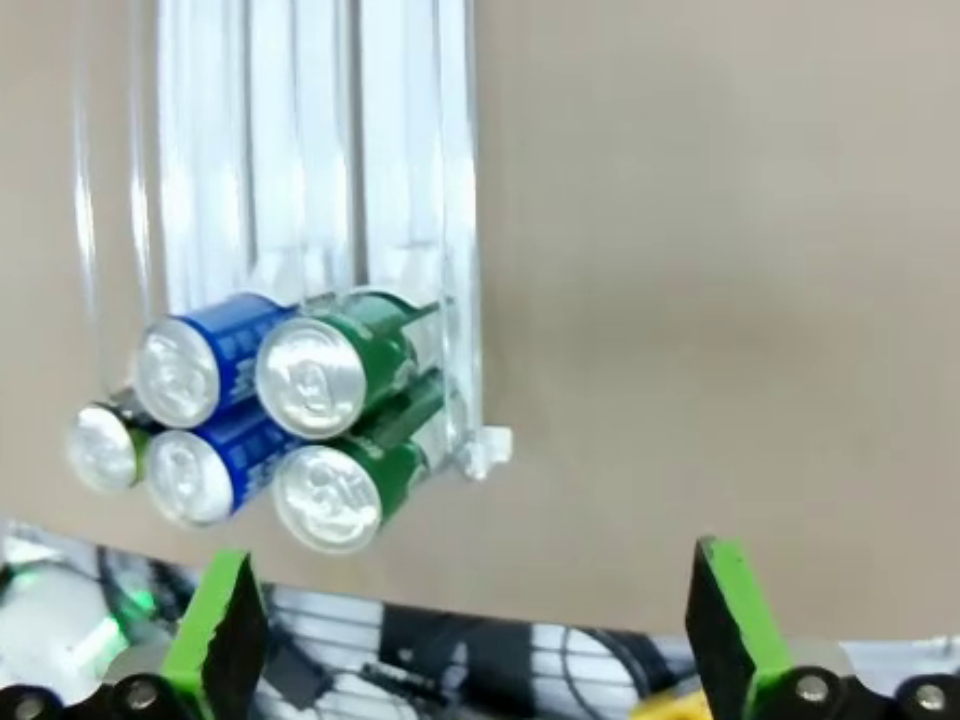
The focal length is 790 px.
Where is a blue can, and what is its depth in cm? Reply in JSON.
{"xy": [212, 468], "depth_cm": 34.5}
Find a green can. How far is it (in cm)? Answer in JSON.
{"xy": [336, 489], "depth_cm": 32.9}
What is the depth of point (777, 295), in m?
0.402
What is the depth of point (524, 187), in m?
0.426
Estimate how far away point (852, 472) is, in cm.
40.8
